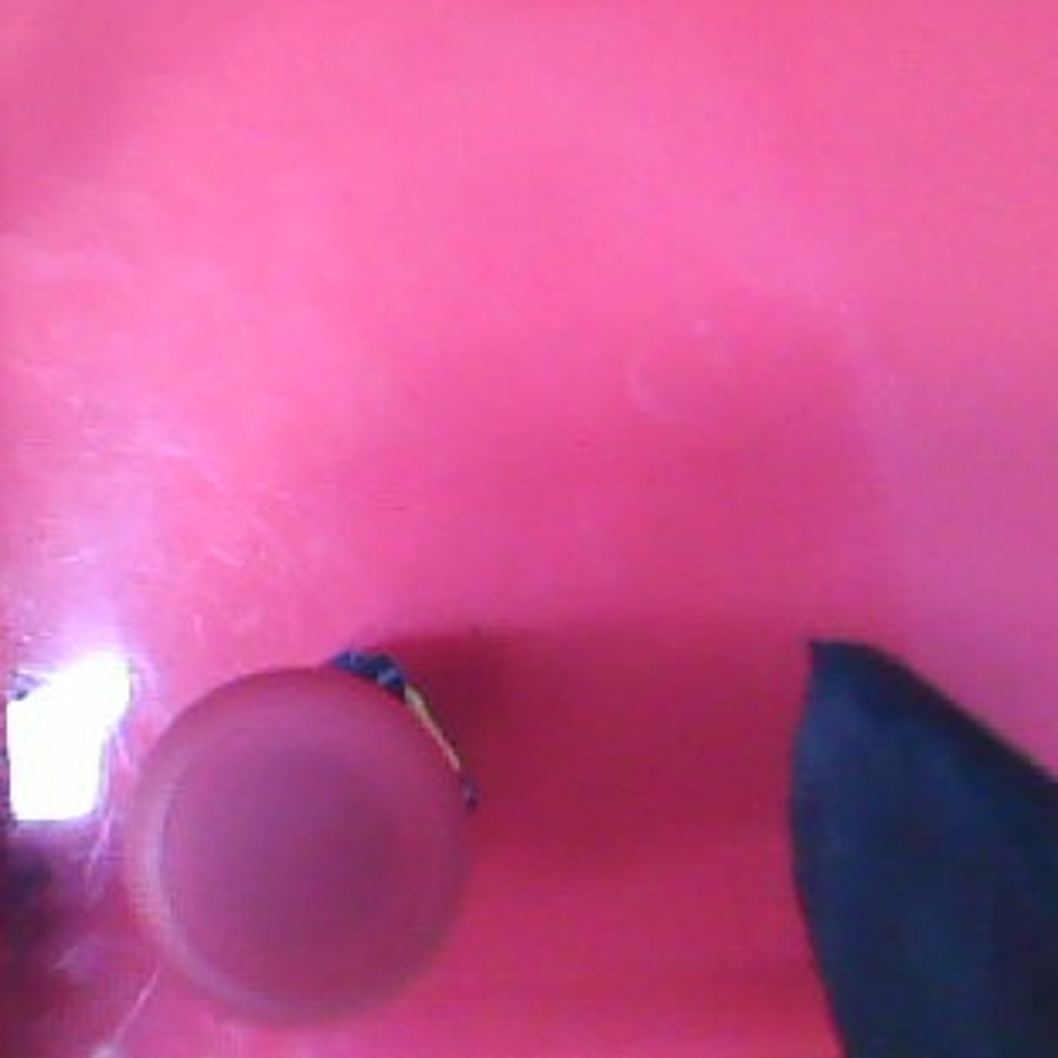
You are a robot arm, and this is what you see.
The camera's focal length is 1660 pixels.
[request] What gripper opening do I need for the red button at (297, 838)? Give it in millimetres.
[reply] Looks like 38 millimetres.
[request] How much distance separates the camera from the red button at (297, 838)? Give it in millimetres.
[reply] Approximately 183 millimetres.
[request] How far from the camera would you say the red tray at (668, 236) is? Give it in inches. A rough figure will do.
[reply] I'd estimate 11 inches.
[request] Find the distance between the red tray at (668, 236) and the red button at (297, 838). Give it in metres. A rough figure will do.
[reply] About 0.13 metres.
